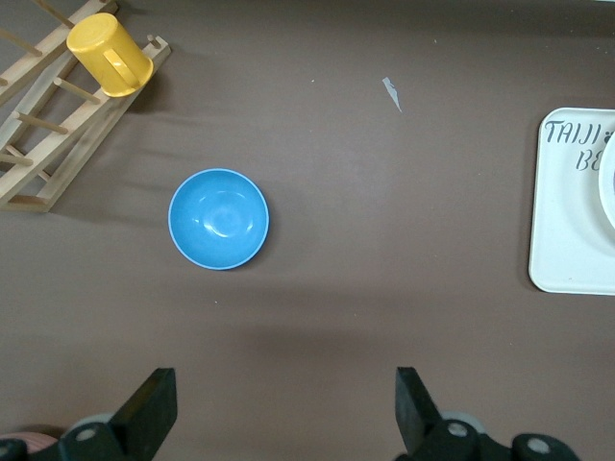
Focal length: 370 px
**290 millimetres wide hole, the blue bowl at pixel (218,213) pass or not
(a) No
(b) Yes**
b

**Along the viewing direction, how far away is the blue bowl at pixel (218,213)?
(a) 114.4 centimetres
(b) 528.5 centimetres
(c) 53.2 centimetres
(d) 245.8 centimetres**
c

